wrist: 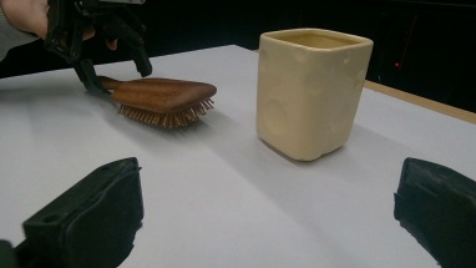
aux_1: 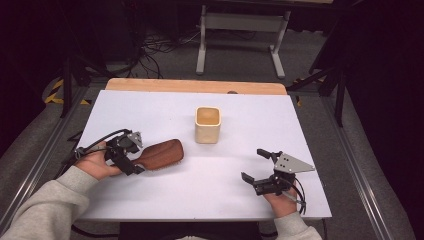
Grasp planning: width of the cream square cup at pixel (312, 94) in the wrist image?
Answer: Just about 9.7 centimeters.
